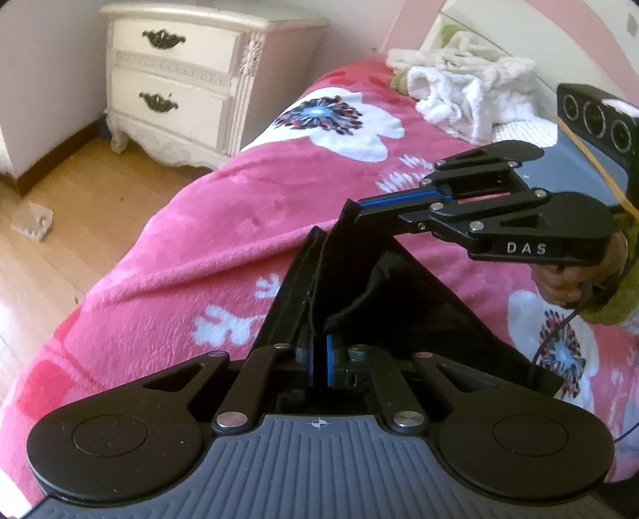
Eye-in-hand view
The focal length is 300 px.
The image puts pixel <292, 176> at a depth of 10 inches.
Of the pair pixel <231, 375> and pixel <546, 168>, the one farther out is pixel <546, 168>.
Pixel <303, 181> is at a depth of 10 inches.
The range from the camera to pixel <423, 133> is 17 inches.
Judging by eye, pixel <286, 72> is 26 inches from the camera.
